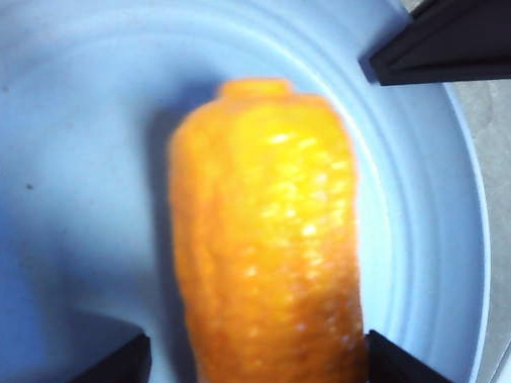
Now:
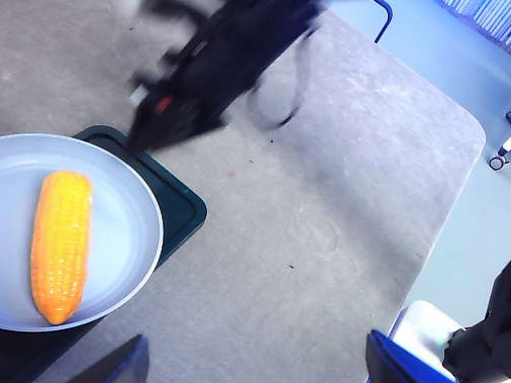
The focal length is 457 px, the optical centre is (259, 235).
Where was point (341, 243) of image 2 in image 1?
[497, 112]
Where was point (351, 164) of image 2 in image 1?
out of view
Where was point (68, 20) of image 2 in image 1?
out of view
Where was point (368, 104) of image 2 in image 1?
out of view
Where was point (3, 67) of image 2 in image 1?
out of view
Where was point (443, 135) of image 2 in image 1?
out of view
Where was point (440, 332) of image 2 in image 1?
out of view
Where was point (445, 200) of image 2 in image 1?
out of view
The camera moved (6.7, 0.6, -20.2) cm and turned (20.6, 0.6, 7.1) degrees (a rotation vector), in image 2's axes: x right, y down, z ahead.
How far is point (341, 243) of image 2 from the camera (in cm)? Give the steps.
Match in image 1: (497, 112)
Lens distortion: small
Without the rotation = (497, 112) rotated by (-20.6, -0.6, -7.1) degrees = (475, 252)
Disparity in x = 475 - 341 = 134 px
Pixels from centre = 475 - 259 = 216 px
Depth = (focal length · move right - pixels from centre · move ahead) / disparity = (457 · 6.7 - 216 · (-20.2)) / 134 = (3061.9 - (-4363.2)) / 134 = 7425.1 / 134 = 55.4 cm
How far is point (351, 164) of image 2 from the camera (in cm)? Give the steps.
Match in image 1: out of view, so can't triangulate
Depth ≈ 64.9 cm
